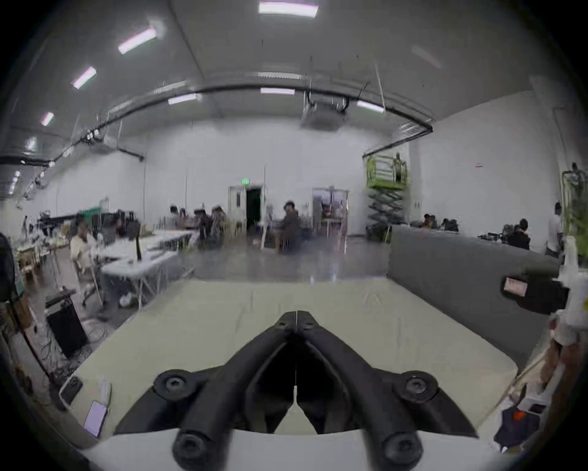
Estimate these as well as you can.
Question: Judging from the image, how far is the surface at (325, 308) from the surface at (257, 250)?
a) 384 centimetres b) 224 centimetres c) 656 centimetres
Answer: a

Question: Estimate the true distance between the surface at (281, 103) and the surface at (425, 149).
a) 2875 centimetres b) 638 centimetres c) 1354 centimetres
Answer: b

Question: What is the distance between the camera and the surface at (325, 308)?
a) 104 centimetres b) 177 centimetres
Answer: a

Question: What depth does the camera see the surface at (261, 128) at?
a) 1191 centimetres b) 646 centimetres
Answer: b

